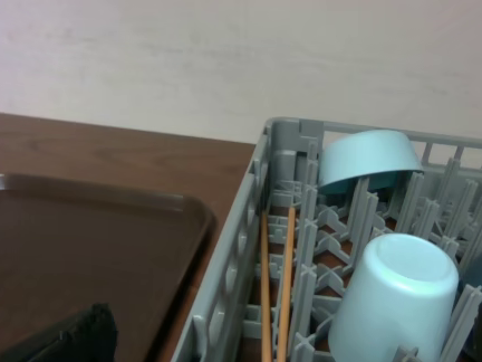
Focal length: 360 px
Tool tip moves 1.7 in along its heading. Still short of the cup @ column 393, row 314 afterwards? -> Yes
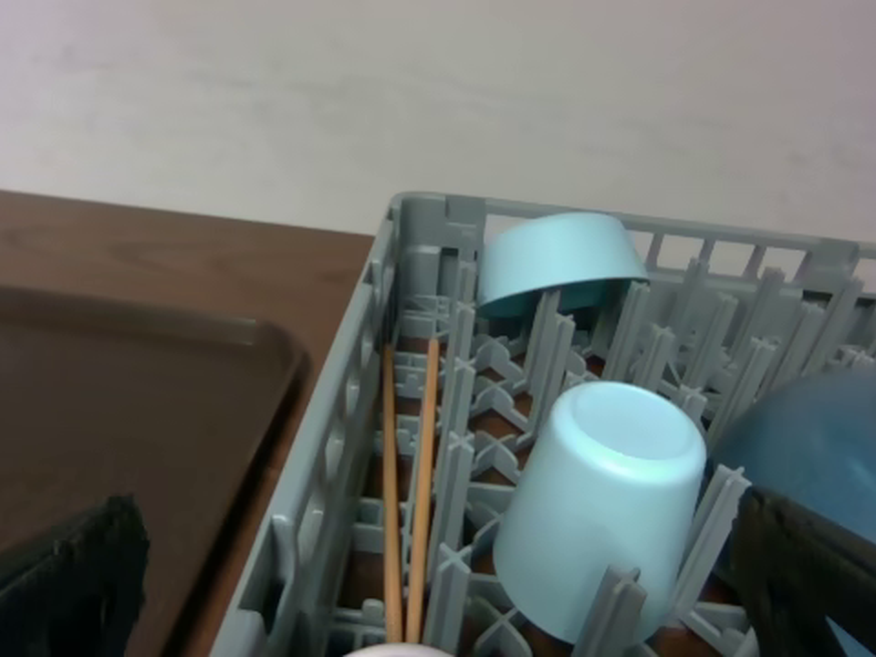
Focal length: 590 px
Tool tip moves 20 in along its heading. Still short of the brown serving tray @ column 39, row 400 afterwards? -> No
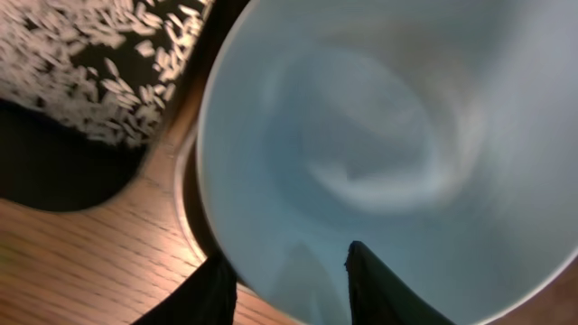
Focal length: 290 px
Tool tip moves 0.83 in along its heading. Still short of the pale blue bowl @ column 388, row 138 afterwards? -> Yes
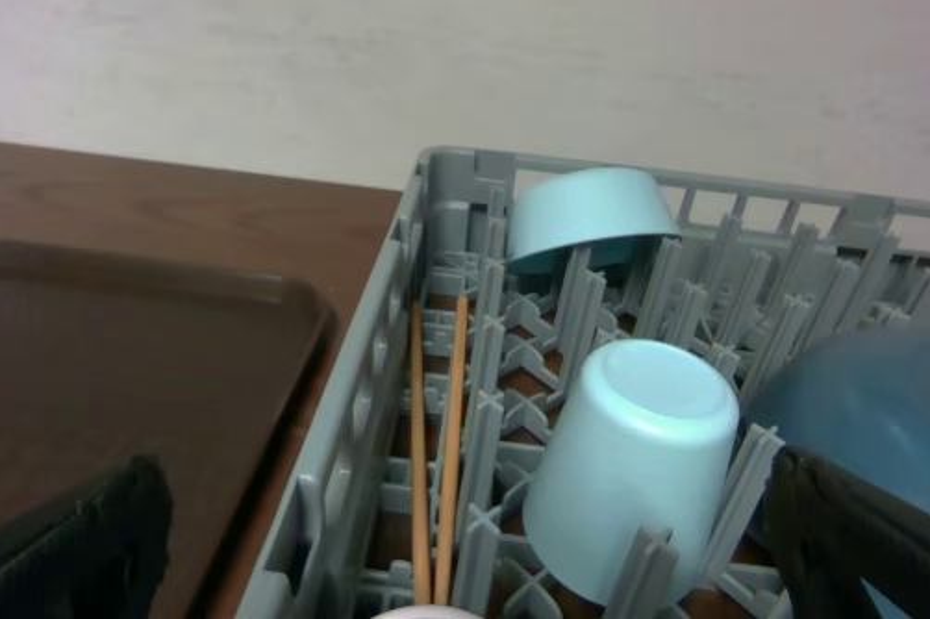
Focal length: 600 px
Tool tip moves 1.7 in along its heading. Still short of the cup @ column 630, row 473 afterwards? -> Yes
